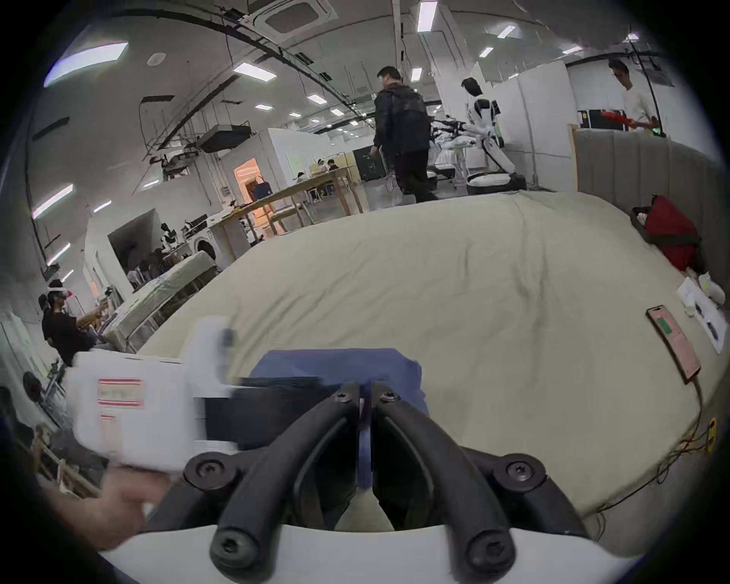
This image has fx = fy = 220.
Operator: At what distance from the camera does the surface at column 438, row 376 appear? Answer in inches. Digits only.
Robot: 9.3
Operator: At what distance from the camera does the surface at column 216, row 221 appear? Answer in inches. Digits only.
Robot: 79.9
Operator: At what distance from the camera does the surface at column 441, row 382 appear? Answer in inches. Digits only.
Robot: 9.0
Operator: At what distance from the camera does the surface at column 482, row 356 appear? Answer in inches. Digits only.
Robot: 9.4
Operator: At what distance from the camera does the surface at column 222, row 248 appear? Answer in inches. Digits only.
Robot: 88.6
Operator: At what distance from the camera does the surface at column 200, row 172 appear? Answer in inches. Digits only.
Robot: 210.3
